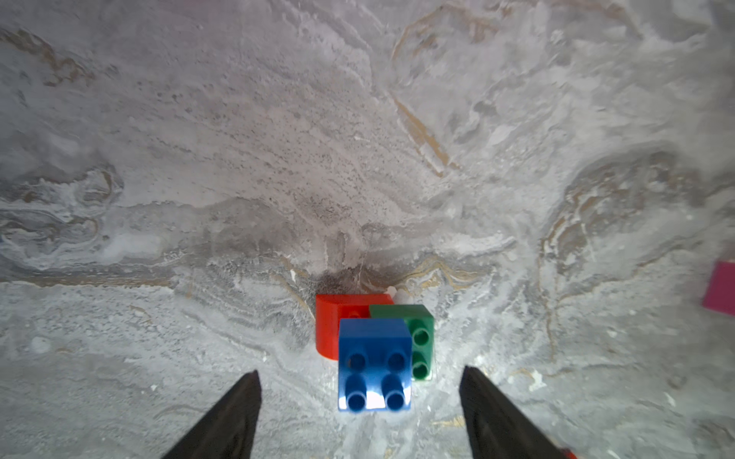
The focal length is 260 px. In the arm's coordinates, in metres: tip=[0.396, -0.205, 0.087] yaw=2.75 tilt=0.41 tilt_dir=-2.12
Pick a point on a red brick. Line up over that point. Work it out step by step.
Red brick: at (327, 326)
Spot straight below the gripper: (358, 363)
Error right in the image ≈ -0.014 m
Error up in the image ≈ -0.002 m
Image right, in the arm's axes = (cos(yaw), sin(yaw)) = (cos(2.75), sin(2.75)) = (-0.924, 0.382)
Image up, in the arm's axes = (-sin(yaw), cos(yaw)) = (-0.382, -0.924)
Move = error right × image right + error up × image up = -0.014 × (-0.924, 0.382) + (-0.002) × (-0.382, -0.924) = (0.014, -0.004) m
New position = tip + move = (0.396, -0.205) + (0.014, -0.004) = (0.410, -0.209) m
Length of the move = √(0.014² + (-0.004)²) = 0.015 m
Lined up before moving (within 0.02 m)? 0.015 < 0.02, so yes
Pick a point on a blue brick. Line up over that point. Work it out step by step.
Blue brick: at (374, 365)
Spot straight below the gripper: (358, 363)
Error right in the image ≈ 0.007 m
Error up in the image ≈ -0.002 m
Image right, in the arm's axes = (cos(yaw), sin(yaw)) = (cos(2.75), sin(2.75)) = (-0.924, 0.382)
Image up, in the arm's axes = (-sin(yaw), cos(yaw)) = (-0.382, -0.924)
Move = error right × image right + error up × image up = 0.007 × (-0.924, 0.382) + (-0.002) × (-0.382, -0.924) = (-0.006, 0.005) m
New position = tip + move = (0.396, -0.205) + (-0.006, 0.005) = (0.390, -0.200) m
Length of the move = √((-0.006)² + 0.005²) = 0.008 m
Lined up before moving (within 0.02 m)? 0.008 < 0.02, so yes
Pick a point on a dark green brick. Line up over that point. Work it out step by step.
Dark green brick: at (421, 337)
Spot straight below the gripper: (358, 363)
Error right in the image ≈ 0.033 m
Error up in the image ≈ -0.001 m
Image right, in the arm's axes = (cos(yaw), sin(yaw)) = (cos(2.75), sin(2.75)) = (-0.924, 0.382)
Image up, in the arm's axes = (-sin(yaw), cos(yaw)) = (-0.382, -0.924)
Move = error right × image right + error up × image up = 0.033 × (-0.924, 0.382) + (-0.001) × (-0.382, -0.924) = (-0.030, 0.014) m
New position = tip + move = (0.396, -0.205) + (-0.030, 0.014) = (0.366, -0.191) m
Length of the move = √((-0.030)² + 0.014²) = 0.033 m
Lined up before moving (within 0.02 m)? 0.033 ≥ 0.02, so no
